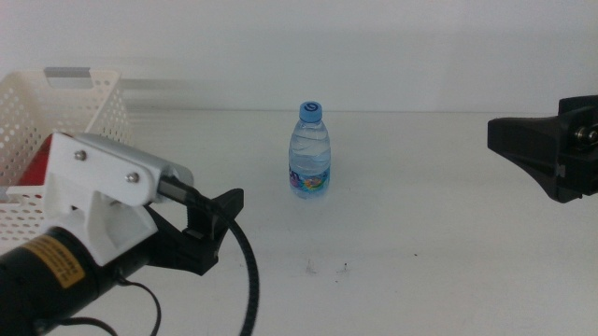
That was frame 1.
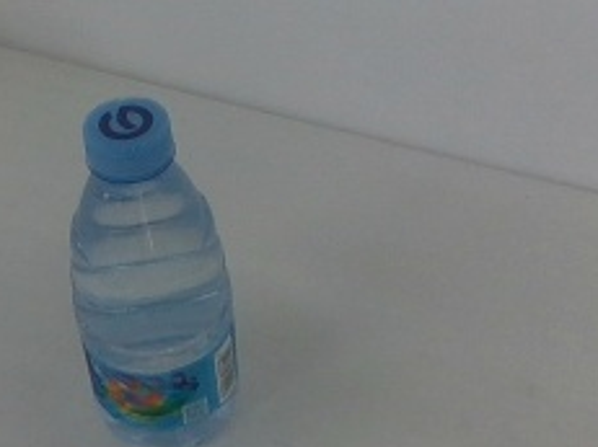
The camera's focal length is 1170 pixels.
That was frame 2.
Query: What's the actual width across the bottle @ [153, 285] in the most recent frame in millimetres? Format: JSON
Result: {"result_mm": 59}
